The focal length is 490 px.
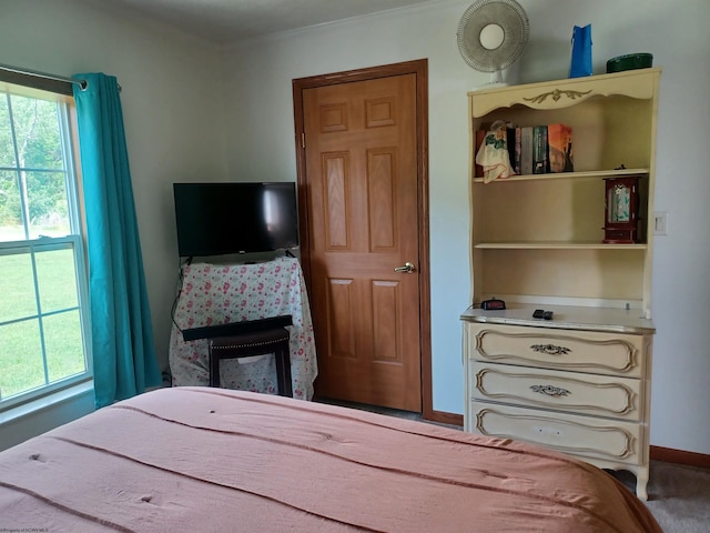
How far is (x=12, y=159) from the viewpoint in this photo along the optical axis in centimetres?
223

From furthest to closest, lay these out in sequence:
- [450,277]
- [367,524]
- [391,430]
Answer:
[450,277] > [391,430] > [367,524]

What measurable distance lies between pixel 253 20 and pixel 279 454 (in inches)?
99.9

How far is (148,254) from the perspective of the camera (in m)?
2.84

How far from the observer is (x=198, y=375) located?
288cm

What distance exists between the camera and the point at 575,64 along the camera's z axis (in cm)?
224

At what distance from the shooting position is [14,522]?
3.43 ft

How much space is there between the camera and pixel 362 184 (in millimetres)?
3006

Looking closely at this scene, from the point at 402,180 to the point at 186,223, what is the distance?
1277 mm

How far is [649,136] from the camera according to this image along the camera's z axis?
2.29 metres

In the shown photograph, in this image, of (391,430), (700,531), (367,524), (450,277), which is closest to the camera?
(367,524)

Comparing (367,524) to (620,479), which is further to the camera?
(620,479)

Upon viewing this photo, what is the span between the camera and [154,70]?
2863mm

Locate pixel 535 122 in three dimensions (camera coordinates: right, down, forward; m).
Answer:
(0.93, -0.74, 2.51)

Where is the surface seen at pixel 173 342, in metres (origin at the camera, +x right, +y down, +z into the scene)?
(-1.04, 0.44, 2.79)

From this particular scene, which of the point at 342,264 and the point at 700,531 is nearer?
the point at 700,531

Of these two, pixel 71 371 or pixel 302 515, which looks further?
pixel 71 371

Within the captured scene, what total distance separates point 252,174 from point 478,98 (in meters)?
1.64

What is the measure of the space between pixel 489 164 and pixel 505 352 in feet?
2.96

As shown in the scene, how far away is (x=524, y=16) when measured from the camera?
2312 millimetres

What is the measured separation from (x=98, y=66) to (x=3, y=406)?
173cm

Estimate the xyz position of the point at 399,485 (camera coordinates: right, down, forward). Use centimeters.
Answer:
(10, 51, 113)

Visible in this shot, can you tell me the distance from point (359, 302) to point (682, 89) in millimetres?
2016
